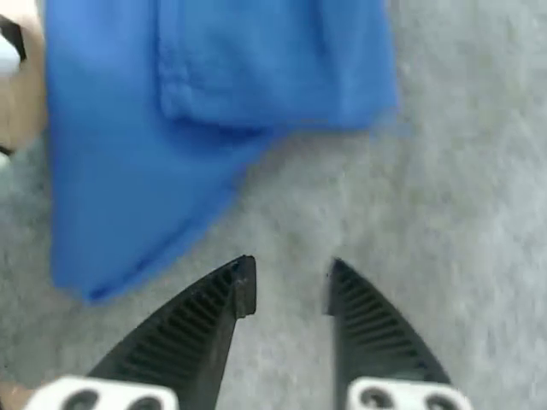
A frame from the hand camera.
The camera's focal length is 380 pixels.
1. Which is nearer to us in this shot, the point at (525, 48) or the point at (275, 52)?
The point at (275, 52)
2. Of the point at (208, 158) and the point at (531, 128), which one is farther from the camera?
The point at (531, 128)
3. depth from camera for the point at (159, 94)
14.1 centimetres
4. Is the point at (64, 94) less than 30 centimetres from the camera? True or false?
True
5. How far is the point at (120, 181) from where the picture was taken?
15.1 centimetres
